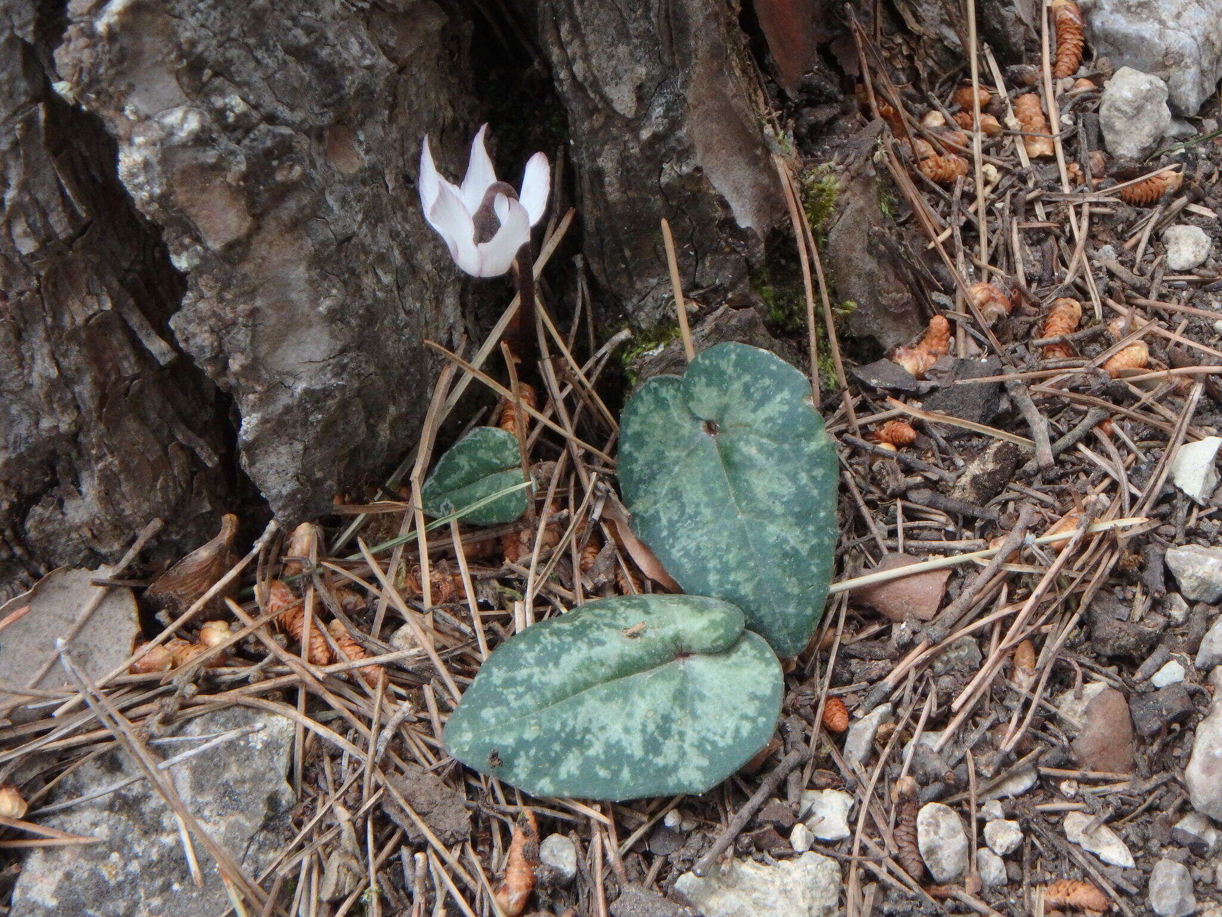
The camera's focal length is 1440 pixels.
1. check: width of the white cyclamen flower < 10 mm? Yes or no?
No
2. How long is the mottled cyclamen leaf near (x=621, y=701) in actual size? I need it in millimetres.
61
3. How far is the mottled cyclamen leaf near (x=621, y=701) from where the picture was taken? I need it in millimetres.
262
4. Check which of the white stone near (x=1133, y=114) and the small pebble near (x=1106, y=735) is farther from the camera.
white stone
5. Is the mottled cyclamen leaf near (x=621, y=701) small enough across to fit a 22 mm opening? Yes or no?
No
